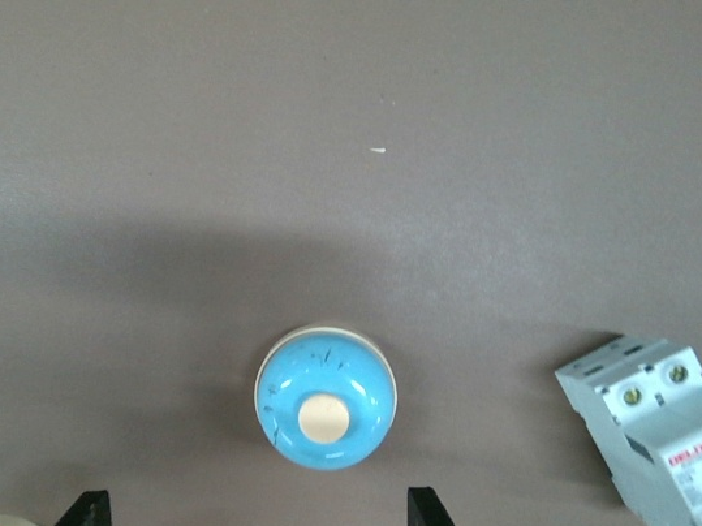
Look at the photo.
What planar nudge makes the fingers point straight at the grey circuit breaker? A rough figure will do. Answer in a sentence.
The sideways and vertical offset from the gripper's axis to the grey circuit breaker is 14 cm to the right and 2 cm up.

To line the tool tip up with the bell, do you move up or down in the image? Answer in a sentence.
To be aimed dead at the bell, I should move in my camera view up.

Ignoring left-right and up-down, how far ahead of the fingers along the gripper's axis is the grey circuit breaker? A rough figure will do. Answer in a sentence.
In the pointing direction, the distance still to close between the jaws and the grey circuit breaker is 1 cm.

